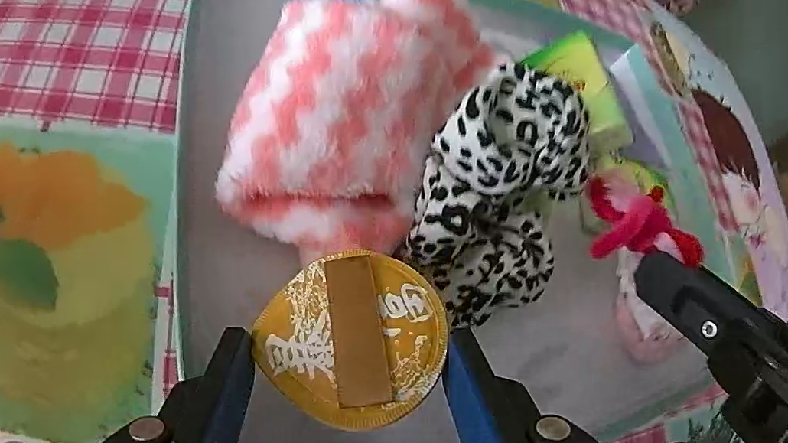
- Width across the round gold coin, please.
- Around 47mm.
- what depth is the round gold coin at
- Around 119mm.
